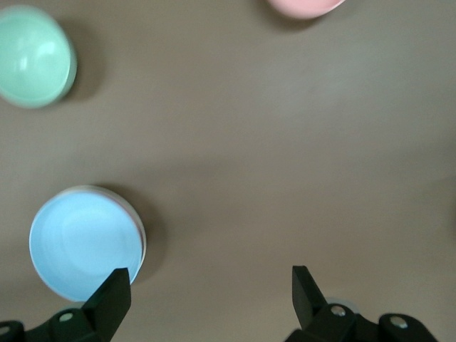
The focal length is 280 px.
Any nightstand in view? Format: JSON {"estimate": false}
Is there a blue plate in view? Format: JSON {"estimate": true}
